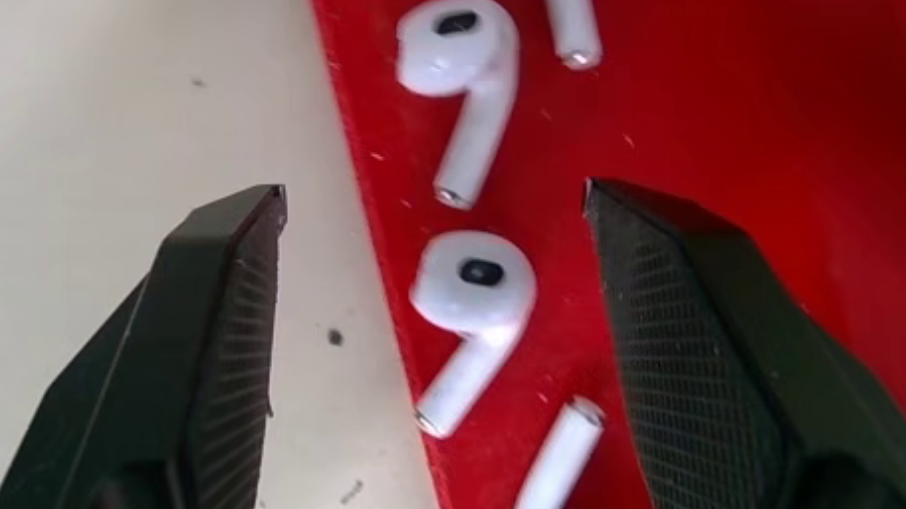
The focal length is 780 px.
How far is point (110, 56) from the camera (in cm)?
14.0
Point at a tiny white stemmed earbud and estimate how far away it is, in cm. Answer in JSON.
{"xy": [476, 282], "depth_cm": 12.6}
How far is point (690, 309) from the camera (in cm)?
7.2
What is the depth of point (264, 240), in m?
0.103
